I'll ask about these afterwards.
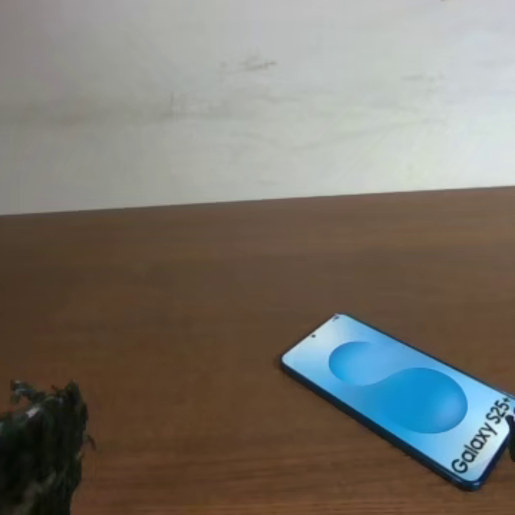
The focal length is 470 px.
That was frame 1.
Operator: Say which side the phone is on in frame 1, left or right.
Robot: Right
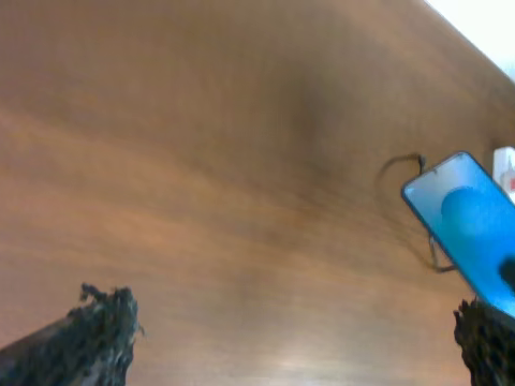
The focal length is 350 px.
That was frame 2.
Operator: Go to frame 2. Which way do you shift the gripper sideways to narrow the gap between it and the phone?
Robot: Right
